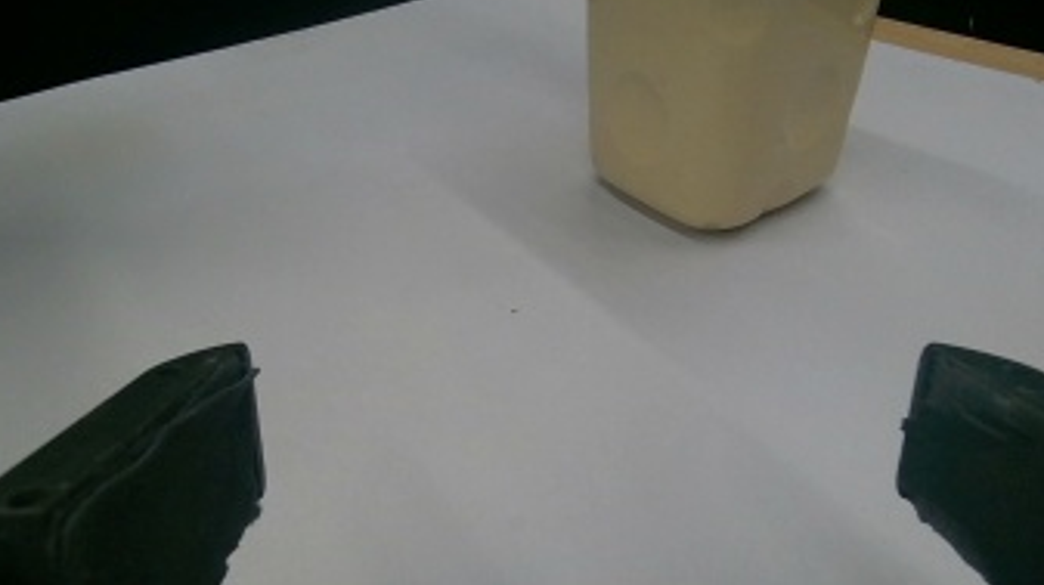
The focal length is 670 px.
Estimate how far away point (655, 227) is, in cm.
26.5
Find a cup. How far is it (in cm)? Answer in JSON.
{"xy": [726, 75], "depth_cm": 21.2}
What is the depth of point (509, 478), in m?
0.180
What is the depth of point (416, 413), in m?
0.201
